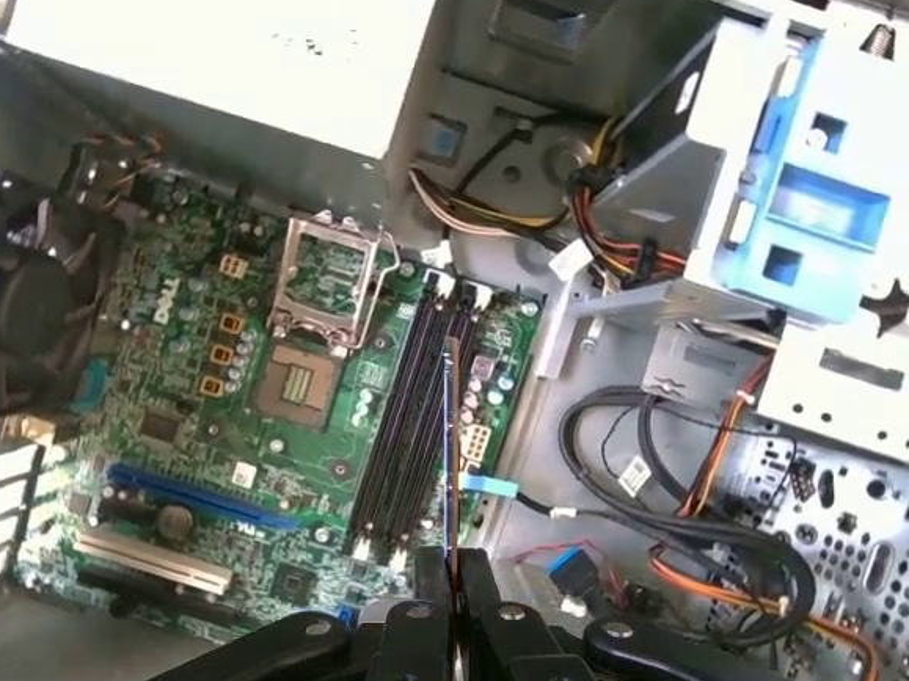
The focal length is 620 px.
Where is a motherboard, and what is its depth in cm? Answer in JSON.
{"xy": [244, 482], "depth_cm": 35.2}
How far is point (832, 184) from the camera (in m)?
0.195
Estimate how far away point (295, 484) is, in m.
0.352
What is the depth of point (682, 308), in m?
0.250
